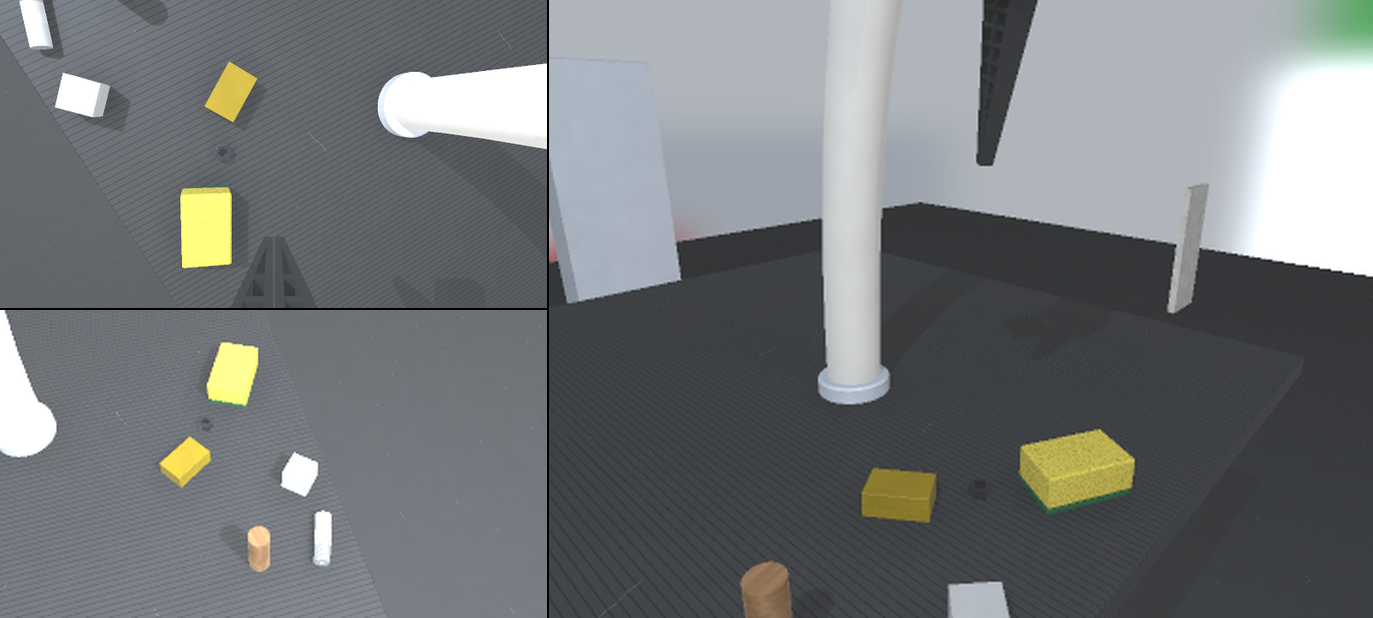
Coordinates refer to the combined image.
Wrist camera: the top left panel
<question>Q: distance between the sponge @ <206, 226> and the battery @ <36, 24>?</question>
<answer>Around 11.2 inches.</answer>
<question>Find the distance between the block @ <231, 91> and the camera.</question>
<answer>Around 15.3 inches.</answer>
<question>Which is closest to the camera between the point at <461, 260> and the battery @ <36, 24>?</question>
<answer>The battery @ <36, 24>.</answer>
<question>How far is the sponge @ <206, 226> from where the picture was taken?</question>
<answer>Around 15.4 inches.</answer>
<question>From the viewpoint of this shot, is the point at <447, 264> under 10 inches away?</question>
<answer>No.</answer>
